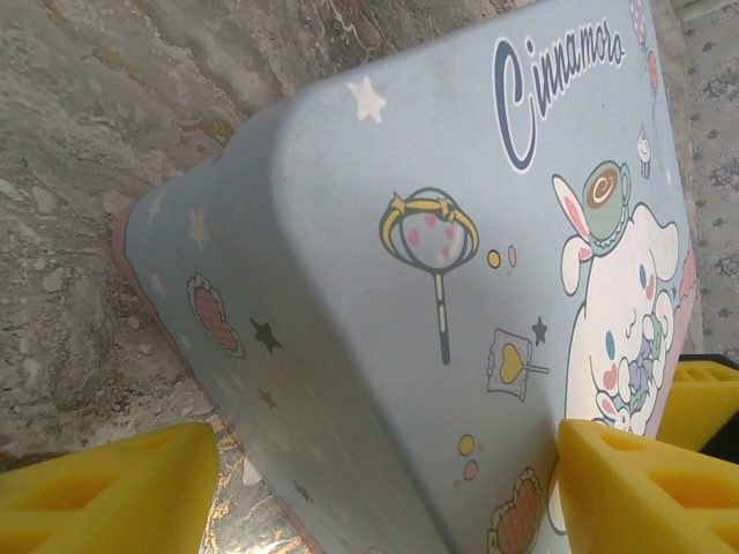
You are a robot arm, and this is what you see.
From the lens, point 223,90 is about 4.8 inches away.
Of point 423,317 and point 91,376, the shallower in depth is point 423,317.
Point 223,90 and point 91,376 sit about 3.1 inches from each other.
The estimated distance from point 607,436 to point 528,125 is 2.3 inches.
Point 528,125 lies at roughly 3.1 inches from the camera.
